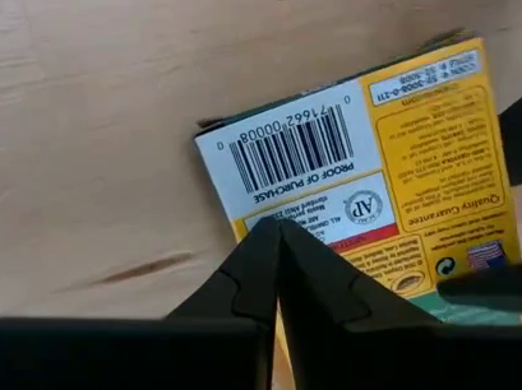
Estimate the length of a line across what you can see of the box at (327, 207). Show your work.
Physical size ≈ 6.8 cm
Opposite edges: (232, 225), (506, 174)
Size in pixels = √((506 - 232)² + (225 - 174)²) = 279 px
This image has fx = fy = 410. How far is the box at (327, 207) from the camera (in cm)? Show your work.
Depth = focal length × physical size / size in pixels = 410 × 6.8 / 279 = 10.0 cm
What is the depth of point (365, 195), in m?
0.10
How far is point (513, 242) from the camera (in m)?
0.10
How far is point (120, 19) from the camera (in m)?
0.09
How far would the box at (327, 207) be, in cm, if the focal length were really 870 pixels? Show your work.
Depth = focal length × physical size / size in pixels = 870 × 6.8 / 279 = 21.2 cm
